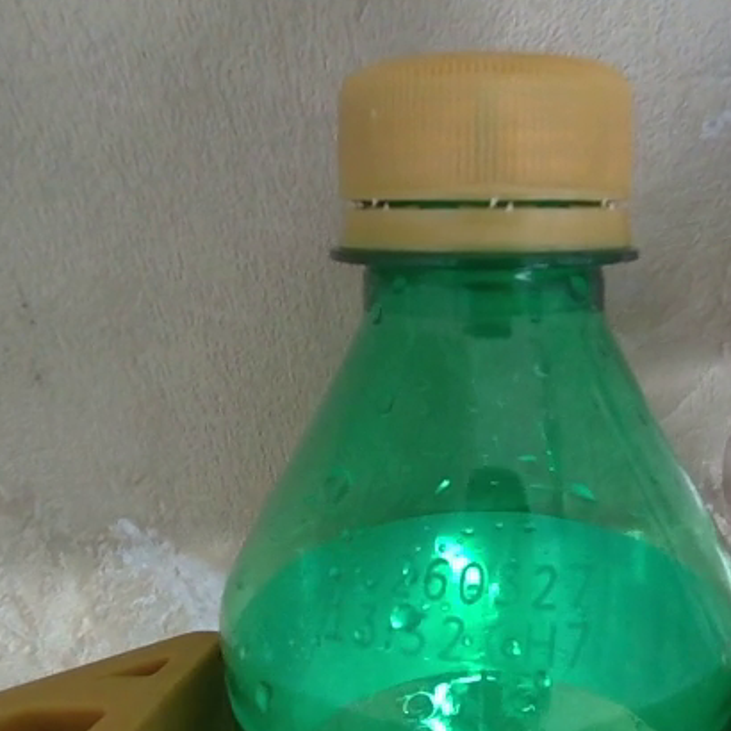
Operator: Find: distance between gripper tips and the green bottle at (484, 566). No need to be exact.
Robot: about 4 centimetres
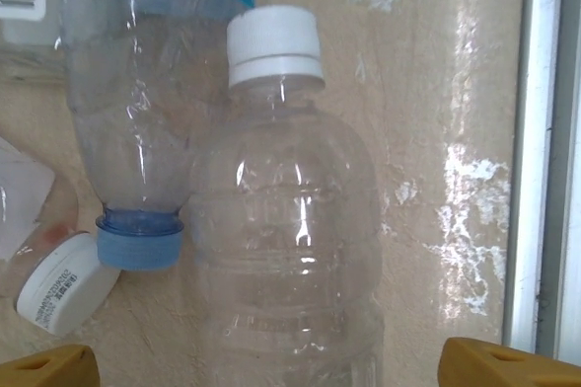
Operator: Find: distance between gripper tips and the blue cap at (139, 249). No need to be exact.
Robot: about 7 centimetres
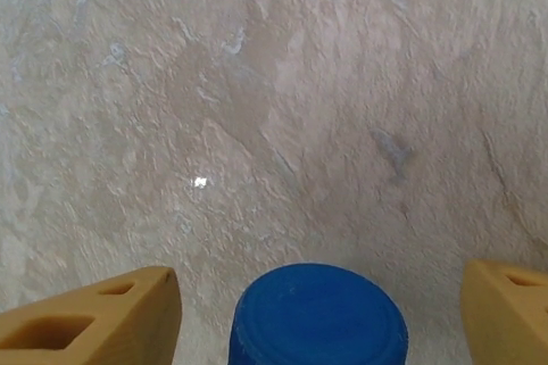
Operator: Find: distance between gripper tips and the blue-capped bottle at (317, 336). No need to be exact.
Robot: about 2 centimetres
